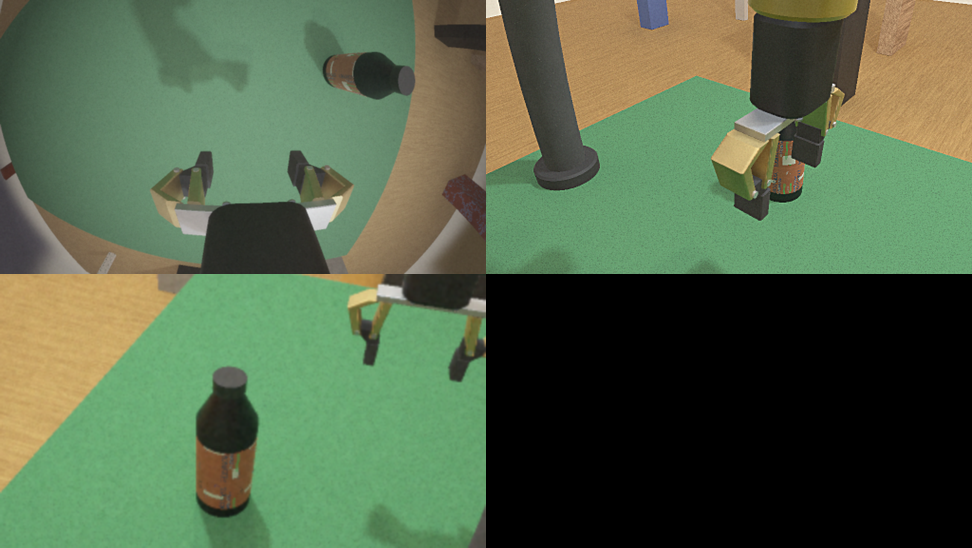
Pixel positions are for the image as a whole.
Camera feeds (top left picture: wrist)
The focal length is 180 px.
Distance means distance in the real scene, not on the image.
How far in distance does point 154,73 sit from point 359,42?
14.55 inches

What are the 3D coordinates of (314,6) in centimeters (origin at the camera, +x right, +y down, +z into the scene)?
(11.9, -21.7, 22.7)

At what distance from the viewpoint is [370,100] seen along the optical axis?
282mm

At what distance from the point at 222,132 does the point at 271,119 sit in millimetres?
87

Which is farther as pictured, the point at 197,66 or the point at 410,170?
the point at 410,170

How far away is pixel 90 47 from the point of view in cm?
24.4

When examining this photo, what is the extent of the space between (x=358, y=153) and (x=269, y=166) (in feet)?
0.633

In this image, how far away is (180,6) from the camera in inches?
9.04

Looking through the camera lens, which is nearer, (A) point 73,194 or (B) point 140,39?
(B) point 140,39

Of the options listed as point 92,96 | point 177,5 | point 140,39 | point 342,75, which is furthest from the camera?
point 92,96

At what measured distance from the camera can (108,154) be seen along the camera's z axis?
13.15 inches

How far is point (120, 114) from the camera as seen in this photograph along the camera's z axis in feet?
0.982

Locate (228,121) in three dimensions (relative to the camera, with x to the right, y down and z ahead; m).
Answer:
(-0.024, -0.026, 0.303)

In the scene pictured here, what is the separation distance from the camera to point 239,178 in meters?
0.345

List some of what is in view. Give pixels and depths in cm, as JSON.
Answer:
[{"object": "bottle", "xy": [368, 75], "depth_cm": 15.4}]

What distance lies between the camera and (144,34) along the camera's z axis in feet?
0.806

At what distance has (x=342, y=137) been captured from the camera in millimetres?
311

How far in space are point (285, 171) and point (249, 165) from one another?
0.230 ft
